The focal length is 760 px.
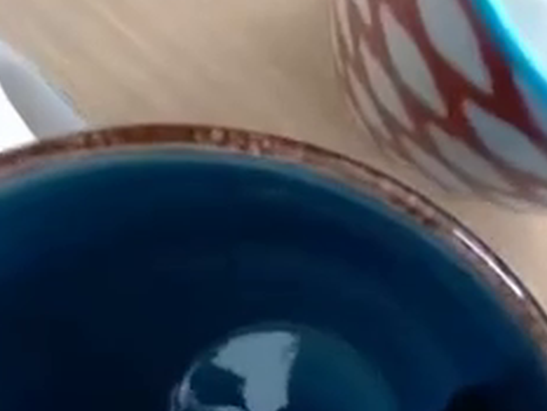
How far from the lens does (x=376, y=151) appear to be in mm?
185

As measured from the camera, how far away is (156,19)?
0.18 metres

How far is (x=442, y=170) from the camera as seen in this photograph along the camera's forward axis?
130mm

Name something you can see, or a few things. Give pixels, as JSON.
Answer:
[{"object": "blue mug", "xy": [125, 405]}]

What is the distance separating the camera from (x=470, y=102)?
3.68 inches

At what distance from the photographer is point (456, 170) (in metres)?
0.12

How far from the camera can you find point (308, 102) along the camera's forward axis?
0.604 ft

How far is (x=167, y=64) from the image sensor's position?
18.2 centimetres

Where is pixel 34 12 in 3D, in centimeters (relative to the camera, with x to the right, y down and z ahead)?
(-4.8, -3.9, 18.0)

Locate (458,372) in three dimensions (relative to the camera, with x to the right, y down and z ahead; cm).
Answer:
(2.4, 2.2, 9.7)

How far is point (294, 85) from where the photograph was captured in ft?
0.60
